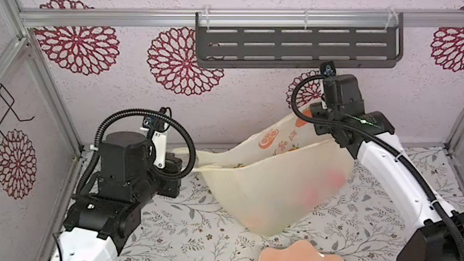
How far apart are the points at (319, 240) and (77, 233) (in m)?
0.665
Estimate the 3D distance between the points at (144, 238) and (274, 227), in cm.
33.9
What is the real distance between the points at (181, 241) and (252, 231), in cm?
18.2
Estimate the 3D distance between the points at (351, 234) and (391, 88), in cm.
43.5
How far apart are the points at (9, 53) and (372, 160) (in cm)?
84.0
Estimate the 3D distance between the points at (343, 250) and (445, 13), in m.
0.621
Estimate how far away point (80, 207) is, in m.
0.536
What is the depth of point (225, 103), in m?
1.159
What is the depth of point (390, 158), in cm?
64.6
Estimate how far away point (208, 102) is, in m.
1.155
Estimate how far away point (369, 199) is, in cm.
111.7
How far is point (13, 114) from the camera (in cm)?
87.2
